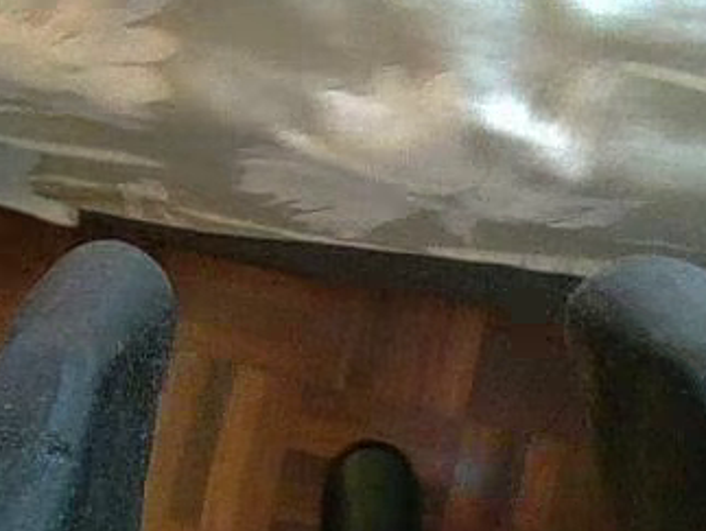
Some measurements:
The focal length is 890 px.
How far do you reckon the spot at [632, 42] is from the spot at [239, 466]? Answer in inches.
Somewhere around 19.3 inches.
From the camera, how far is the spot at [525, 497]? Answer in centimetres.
The camera is 65.4 centimetres from the spot at [525, 497].
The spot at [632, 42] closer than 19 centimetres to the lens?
no
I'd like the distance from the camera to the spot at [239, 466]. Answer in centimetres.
Approximately 65.4 centimetres.
